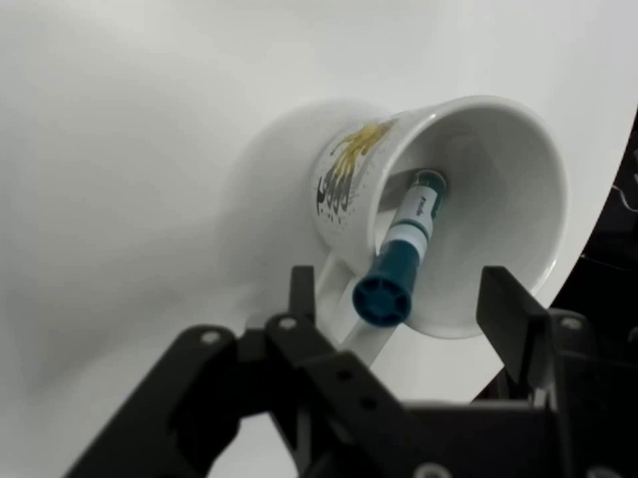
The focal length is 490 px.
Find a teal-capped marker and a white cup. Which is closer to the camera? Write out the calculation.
Teal-capped marker: at (381, 294), depth: about 14.4 cm
White cup: at (476, 137), depth: about 21.4 cm
Depths: 14.4 < 21.4
Closer to the camera: teal-capped marker
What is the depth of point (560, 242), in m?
0.205
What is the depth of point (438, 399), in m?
0.319
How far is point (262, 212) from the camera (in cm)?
24.6
